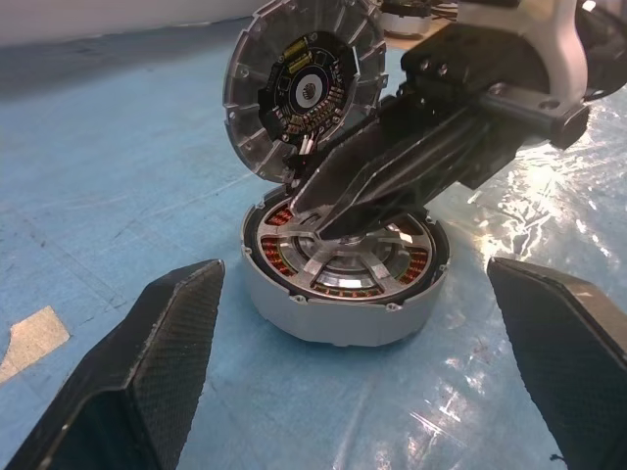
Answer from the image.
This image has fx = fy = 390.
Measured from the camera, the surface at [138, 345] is 2.5 inches away.
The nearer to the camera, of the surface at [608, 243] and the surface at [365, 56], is the surface at [365, 56].
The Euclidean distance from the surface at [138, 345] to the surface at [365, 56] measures 6.1 inches.
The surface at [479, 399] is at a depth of 6.0 inches.
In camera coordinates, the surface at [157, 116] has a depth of 13.2 inches.
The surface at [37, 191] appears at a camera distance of 9.4 inches.
